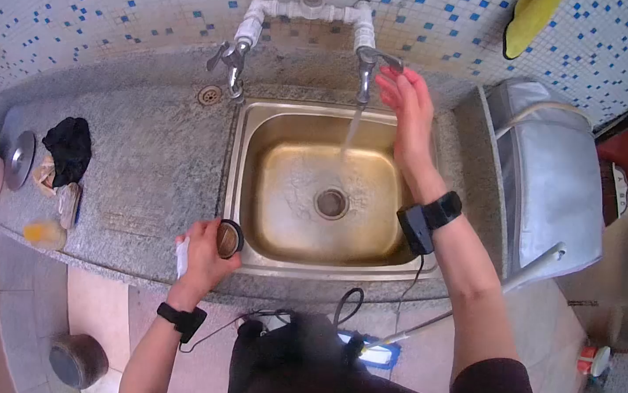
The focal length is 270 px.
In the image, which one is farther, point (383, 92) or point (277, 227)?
point (277, 227)

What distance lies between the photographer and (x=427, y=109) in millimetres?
338

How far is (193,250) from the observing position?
1.359 feet

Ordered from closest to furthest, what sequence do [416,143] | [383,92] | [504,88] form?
[416,143]
[383,92]
[504,88]

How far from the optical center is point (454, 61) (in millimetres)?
571

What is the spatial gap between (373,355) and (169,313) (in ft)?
4.397

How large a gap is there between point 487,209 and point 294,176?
0.585 metres

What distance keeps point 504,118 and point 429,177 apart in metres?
0.462

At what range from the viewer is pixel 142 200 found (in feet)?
2.033

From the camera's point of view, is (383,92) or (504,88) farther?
(504,88)

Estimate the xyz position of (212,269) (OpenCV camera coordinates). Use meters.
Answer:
(-0.163, 0.120, 0.405)

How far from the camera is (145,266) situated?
1.911 feet

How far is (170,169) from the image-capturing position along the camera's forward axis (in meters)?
0.647

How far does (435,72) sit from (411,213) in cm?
48.7

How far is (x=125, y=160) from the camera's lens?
2.107 ft

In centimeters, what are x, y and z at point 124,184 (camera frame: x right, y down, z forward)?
(-53.3, -2.6, 62.8)

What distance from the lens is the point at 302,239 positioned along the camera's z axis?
0.815 metres

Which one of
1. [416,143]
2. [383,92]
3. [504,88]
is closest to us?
[416,143]

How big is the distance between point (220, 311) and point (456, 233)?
137.5cm

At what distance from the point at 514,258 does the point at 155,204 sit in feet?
3.019

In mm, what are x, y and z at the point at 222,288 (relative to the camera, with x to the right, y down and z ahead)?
(-213, 217, 582)

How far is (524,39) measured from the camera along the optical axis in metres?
0.357
